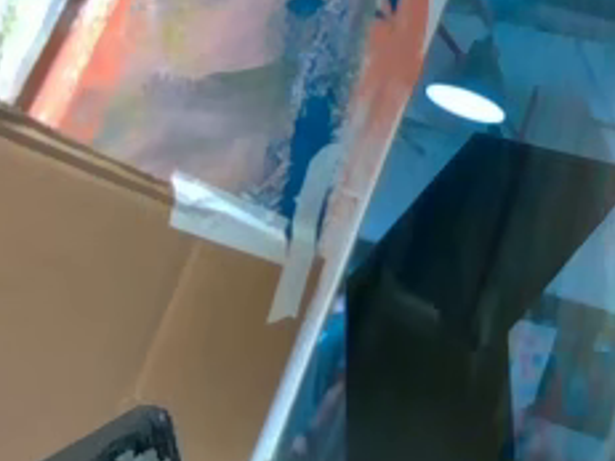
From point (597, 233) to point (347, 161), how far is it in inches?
11.26

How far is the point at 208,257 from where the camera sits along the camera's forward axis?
82.4 centimetres

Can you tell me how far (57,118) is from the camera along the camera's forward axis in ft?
2.16

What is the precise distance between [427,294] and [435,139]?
183 millimetres

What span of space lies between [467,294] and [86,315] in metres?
0.41

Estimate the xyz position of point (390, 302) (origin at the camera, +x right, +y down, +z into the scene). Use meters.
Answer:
(0.096, 0.081, 0.997)

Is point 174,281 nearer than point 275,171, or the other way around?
point 174,281

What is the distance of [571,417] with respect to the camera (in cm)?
86.8

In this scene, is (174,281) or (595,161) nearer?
(174,281)

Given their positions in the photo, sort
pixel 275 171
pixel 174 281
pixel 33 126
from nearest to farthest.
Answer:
pixel 33 126 < pixel 174 281 < pixel 275 171

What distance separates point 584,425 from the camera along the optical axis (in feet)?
2.82

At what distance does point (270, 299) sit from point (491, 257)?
9.44 inches

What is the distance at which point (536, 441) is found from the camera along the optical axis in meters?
0.88

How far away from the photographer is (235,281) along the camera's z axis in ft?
2.83

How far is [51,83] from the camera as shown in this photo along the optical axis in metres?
0.65

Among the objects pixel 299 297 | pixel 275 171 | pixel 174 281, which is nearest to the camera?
pixel 174 281

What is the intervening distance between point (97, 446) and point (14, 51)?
0.56m

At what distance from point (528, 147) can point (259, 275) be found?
1.072 feet

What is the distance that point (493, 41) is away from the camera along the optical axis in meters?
1.01

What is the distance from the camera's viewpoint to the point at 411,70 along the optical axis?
103.6 centimetres

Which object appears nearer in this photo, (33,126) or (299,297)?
(33,126)

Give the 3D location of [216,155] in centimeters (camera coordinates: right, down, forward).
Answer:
(-7.4, -6.7, 79.8)

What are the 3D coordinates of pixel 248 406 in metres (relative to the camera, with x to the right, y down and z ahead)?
(-0.052, 0.177, 0.940)
